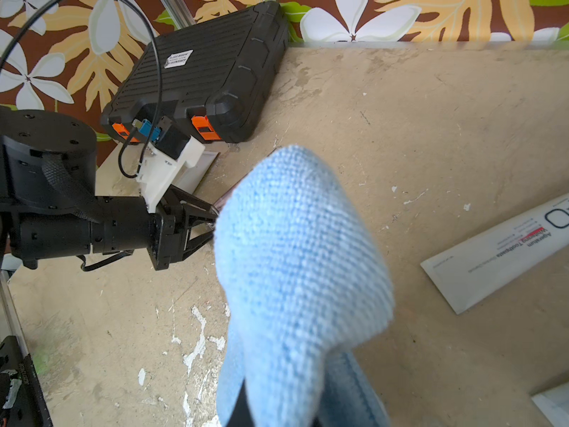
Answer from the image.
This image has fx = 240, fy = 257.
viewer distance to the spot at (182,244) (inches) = 10.5
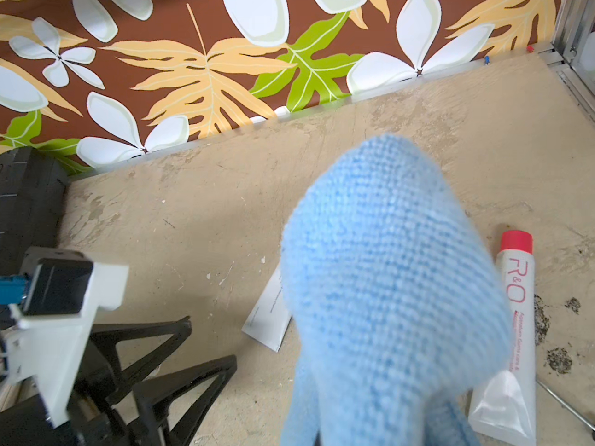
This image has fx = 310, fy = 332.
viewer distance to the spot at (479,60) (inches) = 17.4
